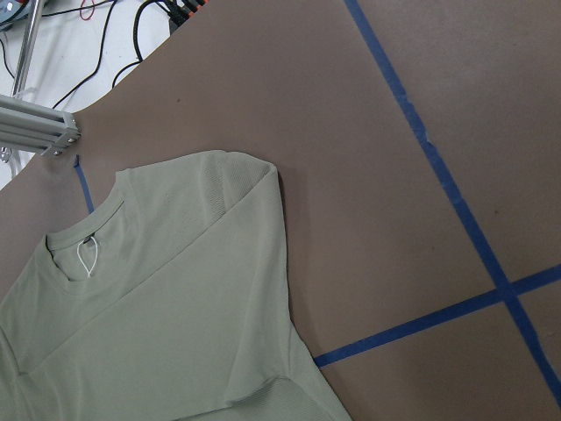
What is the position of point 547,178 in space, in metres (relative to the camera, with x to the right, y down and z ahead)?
(0.196, -0.023, 0.298)

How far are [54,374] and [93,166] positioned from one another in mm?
285

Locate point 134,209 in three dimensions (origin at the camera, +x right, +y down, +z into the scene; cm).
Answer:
(-17.9, 0.0, 49.4)

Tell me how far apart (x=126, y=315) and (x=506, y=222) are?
1.372 feet

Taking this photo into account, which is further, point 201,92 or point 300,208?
point 201,92

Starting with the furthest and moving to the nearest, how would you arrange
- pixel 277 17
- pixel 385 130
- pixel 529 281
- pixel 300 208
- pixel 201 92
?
pixel 201 92 > pixel 277 17 > pixel 300 208 > pixel 385 130 > pixel 529 281

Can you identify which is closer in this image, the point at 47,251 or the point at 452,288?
the point at 452,288

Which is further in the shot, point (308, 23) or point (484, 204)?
point (308, 23)

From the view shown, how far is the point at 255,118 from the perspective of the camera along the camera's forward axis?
16.58 inches

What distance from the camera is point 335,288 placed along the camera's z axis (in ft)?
1.212

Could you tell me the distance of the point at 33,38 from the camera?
730 millimetres

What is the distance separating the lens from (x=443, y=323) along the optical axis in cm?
32.6

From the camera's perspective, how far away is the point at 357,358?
1.170ft

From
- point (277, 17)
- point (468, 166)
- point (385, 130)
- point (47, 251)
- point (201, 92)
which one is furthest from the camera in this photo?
point (47, 251)

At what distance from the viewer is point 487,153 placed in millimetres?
318

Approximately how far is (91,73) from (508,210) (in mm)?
691

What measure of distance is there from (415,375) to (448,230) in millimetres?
123

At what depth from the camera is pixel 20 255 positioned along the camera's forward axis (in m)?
0.600

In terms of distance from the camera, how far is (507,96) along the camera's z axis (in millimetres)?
314

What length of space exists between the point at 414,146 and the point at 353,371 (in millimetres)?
203

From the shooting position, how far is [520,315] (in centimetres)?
30.1

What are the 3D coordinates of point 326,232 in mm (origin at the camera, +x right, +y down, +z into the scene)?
(42, 22, 377)

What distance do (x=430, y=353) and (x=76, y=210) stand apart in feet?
1.533
